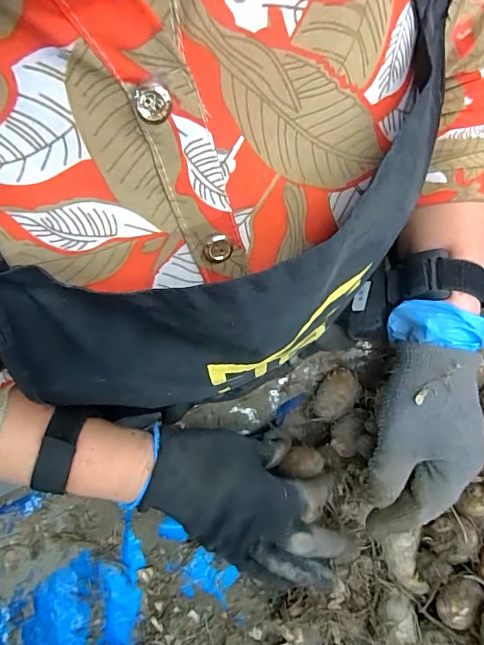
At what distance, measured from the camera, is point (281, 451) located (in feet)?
1.209

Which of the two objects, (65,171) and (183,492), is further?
(183,492)

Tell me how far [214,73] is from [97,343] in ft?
0.378

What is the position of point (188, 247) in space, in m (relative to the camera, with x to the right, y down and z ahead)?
(-0.023, -0.031, 0.194)

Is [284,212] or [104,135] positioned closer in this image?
[104,135]

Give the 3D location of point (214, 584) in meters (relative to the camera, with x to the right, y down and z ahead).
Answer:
(-0.024, 0.235, 0.401)

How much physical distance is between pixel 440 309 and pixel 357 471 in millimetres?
171

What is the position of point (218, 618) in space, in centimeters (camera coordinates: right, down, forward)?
(-2.0, 26.1, 39.3)

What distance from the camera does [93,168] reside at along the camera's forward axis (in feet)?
0.537

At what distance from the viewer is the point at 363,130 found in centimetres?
19.0

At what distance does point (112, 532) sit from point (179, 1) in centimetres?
40.4

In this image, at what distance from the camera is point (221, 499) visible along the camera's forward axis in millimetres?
313

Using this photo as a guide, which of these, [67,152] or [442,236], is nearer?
[67,152]

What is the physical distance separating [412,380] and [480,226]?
0.364 ft

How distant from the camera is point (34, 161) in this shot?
15.6 cm

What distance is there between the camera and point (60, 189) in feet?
0.535

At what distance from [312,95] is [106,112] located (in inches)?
2.92

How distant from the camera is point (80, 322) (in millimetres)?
192

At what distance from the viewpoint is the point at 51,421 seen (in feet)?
0.994

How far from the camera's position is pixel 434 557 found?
0.358 metres

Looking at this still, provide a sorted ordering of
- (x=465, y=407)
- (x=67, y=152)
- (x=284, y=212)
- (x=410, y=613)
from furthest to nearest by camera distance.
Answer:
(x=410, y=613), (x=465, y=407), (x=284, y=212), (x=67, y=152)

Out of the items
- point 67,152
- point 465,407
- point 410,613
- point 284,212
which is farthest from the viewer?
point 410,613

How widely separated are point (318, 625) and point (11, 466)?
0.886ft
